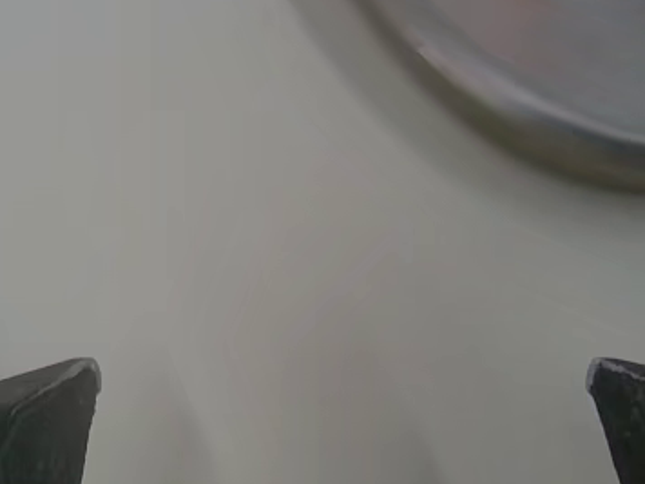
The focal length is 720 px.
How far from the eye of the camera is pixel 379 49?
17.4 centimetres

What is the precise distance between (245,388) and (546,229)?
71 mm

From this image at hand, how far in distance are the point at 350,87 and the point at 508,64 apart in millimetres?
40

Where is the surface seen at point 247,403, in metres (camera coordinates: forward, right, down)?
(0.133, -0.014, 0.031)

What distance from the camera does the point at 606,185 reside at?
0.529 ft

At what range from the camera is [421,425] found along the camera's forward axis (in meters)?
0.134

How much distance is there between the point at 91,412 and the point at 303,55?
0.105m

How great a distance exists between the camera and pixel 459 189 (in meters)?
0.156

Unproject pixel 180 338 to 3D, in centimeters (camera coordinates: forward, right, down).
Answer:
(13.8, -2.8, 1.9)

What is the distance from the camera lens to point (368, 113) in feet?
0.544

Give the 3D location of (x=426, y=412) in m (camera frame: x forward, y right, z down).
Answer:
(0.135, 0.020, 0.033)

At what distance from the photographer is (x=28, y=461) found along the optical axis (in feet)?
0.233

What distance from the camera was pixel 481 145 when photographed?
163 mm

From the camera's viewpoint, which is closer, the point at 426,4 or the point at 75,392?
the point at 75,392

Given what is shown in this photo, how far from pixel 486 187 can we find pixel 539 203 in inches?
0.46

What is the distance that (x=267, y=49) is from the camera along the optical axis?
6.75 inches

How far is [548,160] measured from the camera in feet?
0.529

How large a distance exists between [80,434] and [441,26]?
0.436 ft

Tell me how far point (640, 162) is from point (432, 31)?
0.058m
